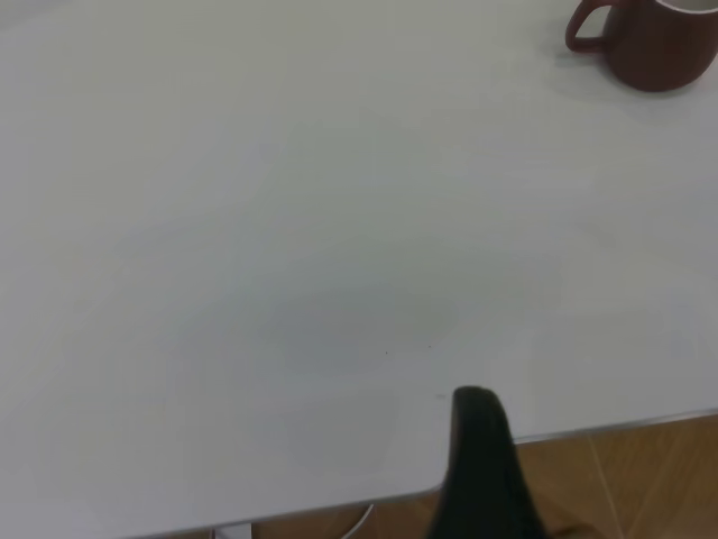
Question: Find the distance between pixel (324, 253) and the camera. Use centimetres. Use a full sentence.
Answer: Relative to the camera, pixel (324, 253) sits at a depth of 53.0 centimetres.

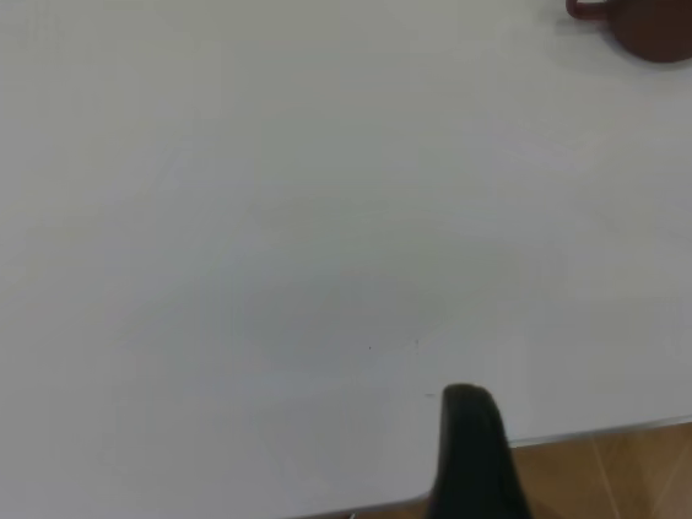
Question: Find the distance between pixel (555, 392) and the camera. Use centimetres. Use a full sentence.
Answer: Relative to the camera, pixel (555, 392) sits at a depth of 47.9 centimetres.

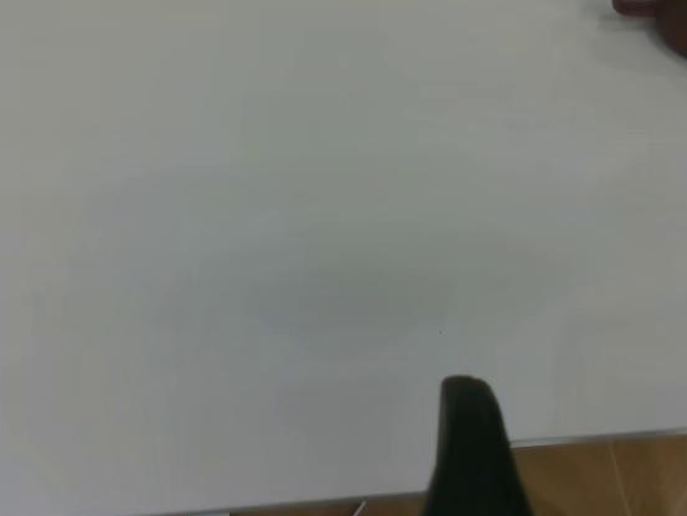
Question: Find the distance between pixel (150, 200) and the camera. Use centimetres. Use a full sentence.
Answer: Relative to the camera, pixel (150, 200) sits at a depth of 54.2 centimetres.

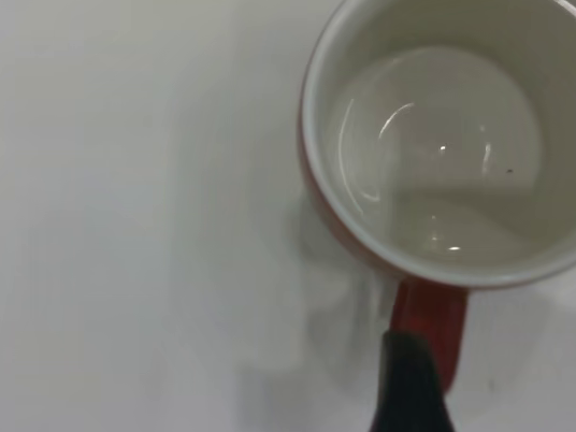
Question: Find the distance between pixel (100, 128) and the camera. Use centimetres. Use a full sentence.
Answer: Relative to the camera, pixel (100, 128) sits at a depth of 27.7 centimetres.

